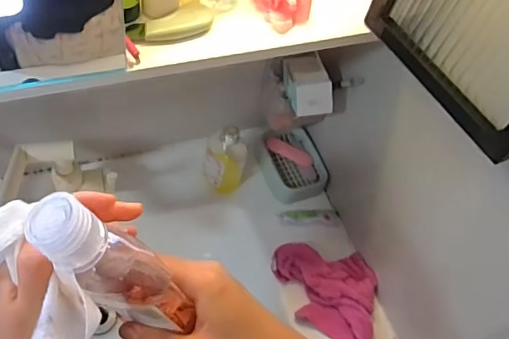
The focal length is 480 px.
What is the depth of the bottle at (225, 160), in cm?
73.3
